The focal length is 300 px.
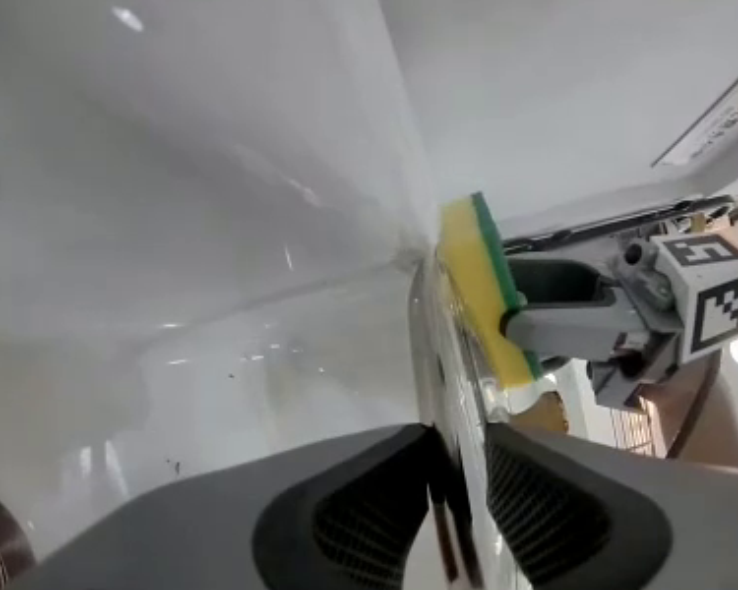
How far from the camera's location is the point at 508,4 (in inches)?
4.41

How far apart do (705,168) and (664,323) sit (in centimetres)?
49.9

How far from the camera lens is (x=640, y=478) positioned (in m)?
0.046

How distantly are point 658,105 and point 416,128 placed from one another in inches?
10.16

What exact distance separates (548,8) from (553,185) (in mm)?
279

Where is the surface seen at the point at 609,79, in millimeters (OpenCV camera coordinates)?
(185, -180, 155)

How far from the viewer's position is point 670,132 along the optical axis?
212 millimetres

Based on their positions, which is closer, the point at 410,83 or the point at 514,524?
the point at 514,524

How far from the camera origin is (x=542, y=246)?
480mm

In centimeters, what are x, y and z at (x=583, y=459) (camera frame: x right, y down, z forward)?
(5.4, 4.7, 6.2)

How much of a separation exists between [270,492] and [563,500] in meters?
0.070

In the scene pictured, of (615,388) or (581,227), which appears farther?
(581,227)

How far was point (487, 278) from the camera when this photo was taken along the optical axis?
0.557 ft

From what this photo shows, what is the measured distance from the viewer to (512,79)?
0.169 metres

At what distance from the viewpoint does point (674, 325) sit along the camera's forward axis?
121 millimetres

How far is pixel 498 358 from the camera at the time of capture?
18.7 cm

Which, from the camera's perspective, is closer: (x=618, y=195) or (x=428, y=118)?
(x=428, y=118)

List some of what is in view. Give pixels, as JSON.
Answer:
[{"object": "lid", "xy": [447, 360]}]
